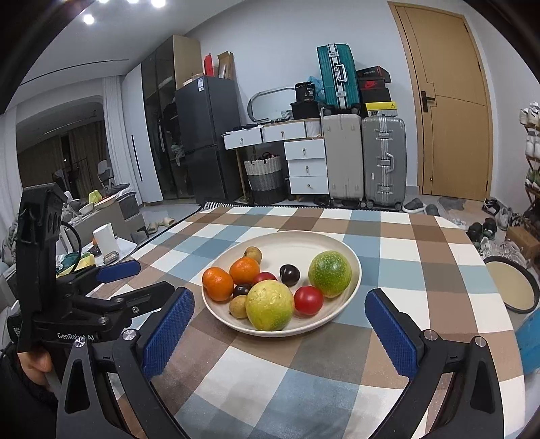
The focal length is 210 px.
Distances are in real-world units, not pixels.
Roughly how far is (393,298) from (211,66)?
3120mm

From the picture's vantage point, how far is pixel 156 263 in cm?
38.9

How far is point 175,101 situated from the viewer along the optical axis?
2.08 metres

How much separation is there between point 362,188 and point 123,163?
12.887ft

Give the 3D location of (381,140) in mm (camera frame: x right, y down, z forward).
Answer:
(809, -737, 1378)

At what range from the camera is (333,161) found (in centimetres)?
172.0

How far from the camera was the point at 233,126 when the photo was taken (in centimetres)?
228.3

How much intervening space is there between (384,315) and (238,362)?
6.59 inches

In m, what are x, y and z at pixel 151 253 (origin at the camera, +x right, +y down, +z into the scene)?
(-0.312, 0.050, 0.435)

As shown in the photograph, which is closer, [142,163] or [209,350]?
[209,350]

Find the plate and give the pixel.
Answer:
(351,258)

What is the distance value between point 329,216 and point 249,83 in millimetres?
2513

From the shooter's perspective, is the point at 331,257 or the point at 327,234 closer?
the point at 331,257

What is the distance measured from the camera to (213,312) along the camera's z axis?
21.1cm

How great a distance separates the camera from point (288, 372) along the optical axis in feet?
0.55

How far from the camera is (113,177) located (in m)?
3.02

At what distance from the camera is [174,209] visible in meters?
2.79
